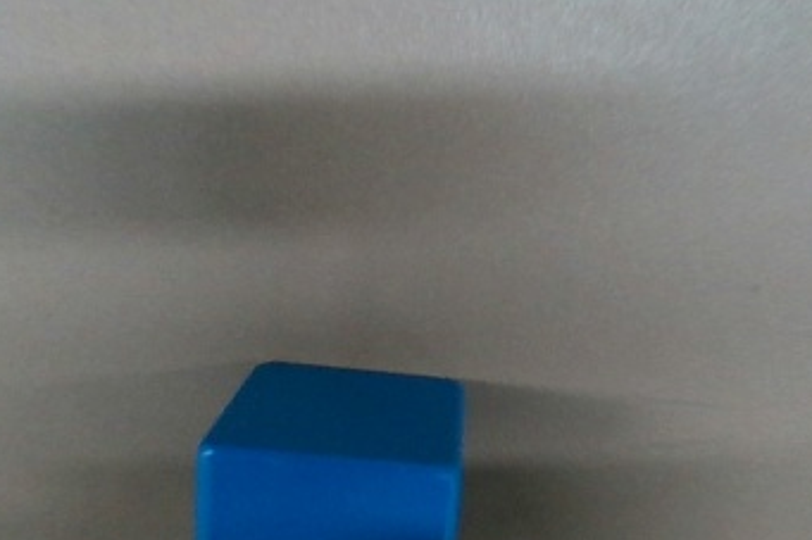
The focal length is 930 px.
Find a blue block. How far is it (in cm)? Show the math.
Position in the image: (327, 467)
Edges: (195, 512), (456, 538)
Span in pixels = √((456 − 195)² + (538 − 512)²) = 262 px
Physical span ≈ 5.2 cm
Depth = focal length × physical span / span in pixels = 930 × 5.2 / 262 = 18.5 cm
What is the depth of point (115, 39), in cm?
20.1
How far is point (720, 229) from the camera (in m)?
0.206
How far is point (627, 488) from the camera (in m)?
0.224
